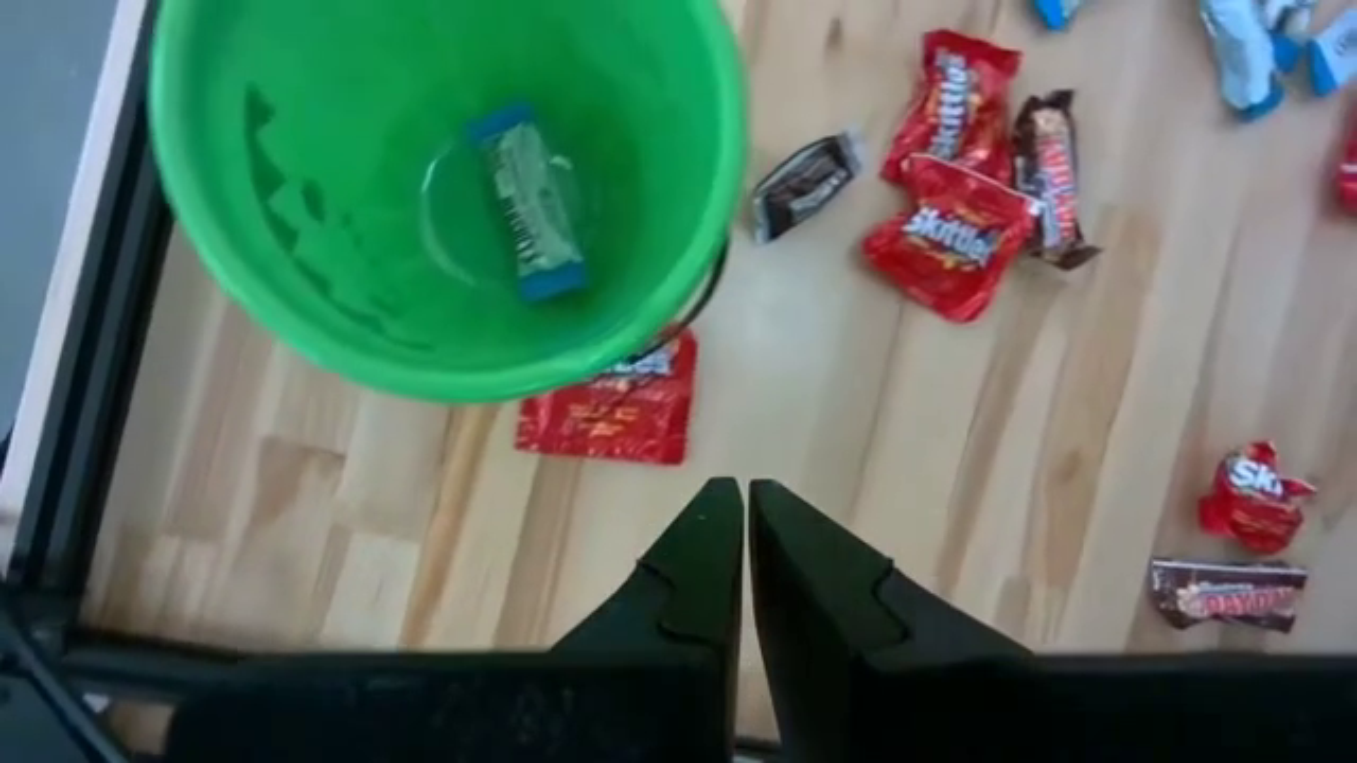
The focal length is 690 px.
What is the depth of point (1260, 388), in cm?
39.9
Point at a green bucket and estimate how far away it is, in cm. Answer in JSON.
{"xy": [323, 94], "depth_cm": 25.0}
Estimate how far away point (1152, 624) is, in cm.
39.6
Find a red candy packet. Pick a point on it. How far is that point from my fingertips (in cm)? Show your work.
Where the fingertips would meet: at (748, 508), depth ≈ 11.0 cm
Red candy packet: at (944, 246), depth ≈ 34.8 cm
Ahead = object depth - fingertip depth = 34.8 - 11.0 = 23.8 cm
Right of the fingertips ≈ 12.2 cm
Down from the fingertips ≈ -9.1 cm
Total distance = √(ahead² + right² + down²) = √(23.8² + 12.2² + (-9.1)²) = 28.3 cm
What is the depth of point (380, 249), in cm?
29.3
